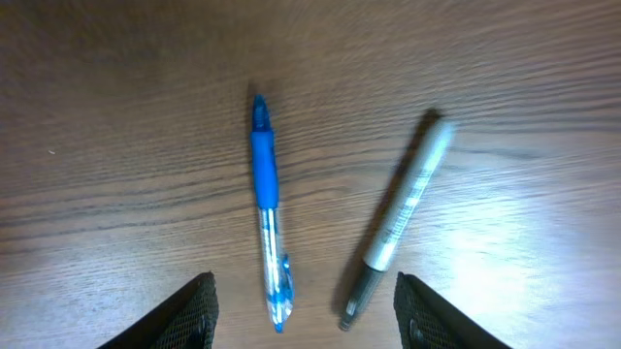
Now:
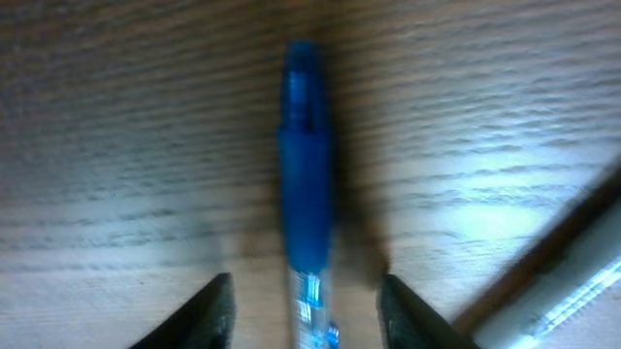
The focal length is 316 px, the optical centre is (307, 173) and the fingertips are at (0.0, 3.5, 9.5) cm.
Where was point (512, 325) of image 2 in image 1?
[378, 240]
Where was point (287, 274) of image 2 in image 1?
[258, 216]
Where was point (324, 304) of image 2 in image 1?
[278, 233]
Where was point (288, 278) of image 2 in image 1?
[258, 218]
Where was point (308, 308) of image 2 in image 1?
[268, 234]
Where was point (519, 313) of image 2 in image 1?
[381, 232]
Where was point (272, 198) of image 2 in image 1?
[247, 171]
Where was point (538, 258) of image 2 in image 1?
[388, 202]
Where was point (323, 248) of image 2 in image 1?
[276, 195]
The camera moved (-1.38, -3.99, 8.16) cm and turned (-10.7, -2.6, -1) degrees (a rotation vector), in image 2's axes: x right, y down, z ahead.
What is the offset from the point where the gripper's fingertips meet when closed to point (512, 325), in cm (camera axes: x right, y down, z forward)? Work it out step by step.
Same point in image 1: (378, 240)
Lens distortion: small
Without the rotation = (378, 240) rotated by (10.7, 2.6, 1) degrees = (391, 182)
Disparity in y = 182 − 325 = -143 px
Pixels from centre = 182 − 173 = 9 px
Depth = (focal length × move down − pixels from centre × move ahead) / disparity = (316 × (-3.99) − 9 × 8.16) / (-143) = (-1260.84 − 73.44) / (-143) = -1334.28 / (-143) = 9.3 cm
Right of the camera = (x − centre x) × depth / focal length = (512 − 307) × 9.3 / 316 = 6.0 cm
Down from the camera = (y − centre y) × depth / focal length = (325 − 173) × 9.3 / 316 = 4.5 cm
From the fingertips = (right, down, depth) − fingertips = (6.0, 4.5, 9.3) − (0.0, 3.5, 9.5) = (6.0, 1.0, -0.2) cm
Would the fingertips close on that exact spot? no
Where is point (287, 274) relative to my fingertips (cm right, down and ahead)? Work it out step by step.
Same point in image 1: (258, 216)
Lens distortion: small
Without the rotation = (258, 216) rotated by (10.7, 2.6, 1) degrees = (273, 156)
Disparity in y = 156 − 274 = -118 px
Pixels from centre = 156 − 173 = -17 px
Depth = (focal length × move down − pixels from centre × move ahead) / disparity = (316 × (-3.99) − (-17) × 8.16) / (-118) = (-1260.84 − (-138.72)) / (-118) = -1122.12 / (-118) = 9.5 cm
Right of the camera = (x − centre x) × depth / focal length = (287 − 307) × 9.5 / 316 = -0.6 cm
Down from the camera = (y − centre y) × depth / focal length = (274 − 173) × 9.5 / 316 = 3.0 cm
From the fingertips = (right, down, depth) − fingertips = (-0.6, 3.0, 9.5) − (0.0, 3.5, 9.5) = (-0.6, -0.5, 0.0) cm
Would the fingertips close on that exact spot? yes
